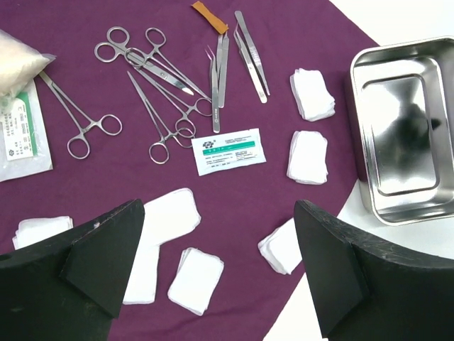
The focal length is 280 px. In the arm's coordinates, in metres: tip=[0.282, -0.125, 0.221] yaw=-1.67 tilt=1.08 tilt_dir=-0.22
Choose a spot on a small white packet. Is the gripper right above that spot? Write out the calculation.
Small white packet: at (223, 152)
Going straight down, the gripper lands at: (191, 215)
Offset right in the picture: about 0.041 m
Offset up in the picture: about 0.082 m
Picture right, in the arm's axes = (cos(yaw), sin(yaw)) = (cos(-1.67), sin(-1.67)) = (-0.099, -0.995)
Picture up, in the arm's axes = (-sin(yaw), cos(yaw)) = (0.995, -0.099)
Move = offset right * picture right + offset up * picture up = 0.041 * (-0.099, -0.995) + 0.082 * (0.995, -0.099) = (0.078, -0.049) m
Target = tip + move = (0.282, -0.125) + (0.078, -0.049) = (0.360, -0.174) m
Distance to move = sqrt(0.078^2 + (-0.049)^2) = 0.092 m
Lined up (within 0.02 m)? 0.092 >= 0.02, so no
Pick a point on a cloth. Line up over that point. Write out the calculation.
Cloth: at (306, 168)
Going straight down, the gripper lands at: (191, 215)
Offset right in the picture: about 0.155 m
Offset up in the picture: about 0.062 m
Picture right, in the arm's axes = (cos(yaw), sin(yaw)) = (cos(-1.67), sin(-1.67)) = (-0.099, -0.995)
Picture up, in the arm's axes = (-sin(yaw), cos(yaw)) = (0.995, -0.099)
Move = offset right * picture right + offset up * picture up = 0.155 * (-0.099, -0.995) + 0.062 * (0.995, -0.099) = (0.046, -0.160) m
Target = tip + move = (0.282, -0.125) + (0.046, -0.160) = (0.328, -0.285) m
Distance to move = sqrt(0.046^2 + (-0.160)^2) = 0.166 m
Lined up before the move (within 0.02 m)? 0.166 >= 0.02, so no
